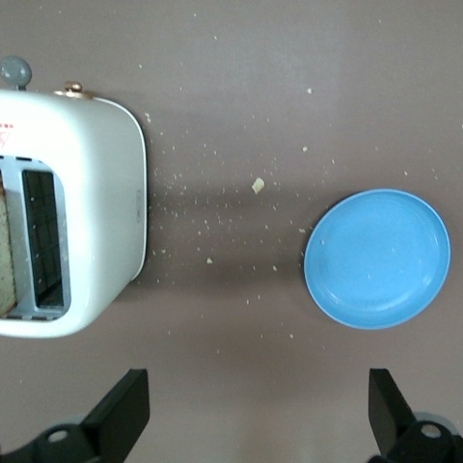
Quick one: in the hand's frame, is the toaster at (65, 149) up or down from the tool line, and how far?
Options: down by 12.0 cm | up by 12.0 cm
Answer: up by 12.0 cm
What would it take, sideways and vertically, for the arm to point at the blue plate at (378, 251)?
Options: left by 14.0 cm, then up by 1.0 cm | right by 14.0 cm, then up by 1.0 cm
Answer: right by 14.0 cm, then up by 1.0 cm
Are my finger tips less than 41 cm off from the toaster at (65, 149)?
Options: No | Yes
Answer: Yes
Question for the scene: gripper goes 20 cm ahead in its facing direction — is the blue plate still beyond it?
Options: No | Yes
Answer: Yes
